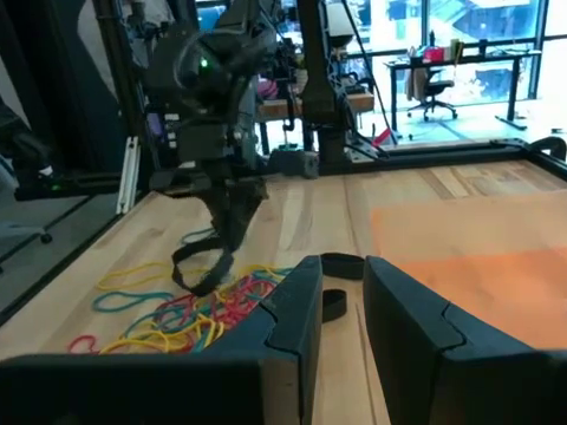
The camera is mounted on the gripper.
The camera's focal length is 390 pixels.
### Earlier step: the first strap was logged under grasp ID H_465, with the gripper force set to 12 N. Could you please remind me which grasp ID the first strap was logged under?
It was H_465.

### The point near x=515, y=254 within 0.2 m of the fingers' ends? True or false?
false

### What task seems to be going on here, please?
Sorting or untangling cords and straps.

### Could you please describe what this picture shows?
A wooden work table holds a tangle of red, yellow and teal cords, some black straps and an orange sheet, with a robot arm gripping a black loop and another gripper's dark fingers in the foreground.

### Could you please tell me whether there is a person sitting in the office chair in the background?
No, the chair is empty.

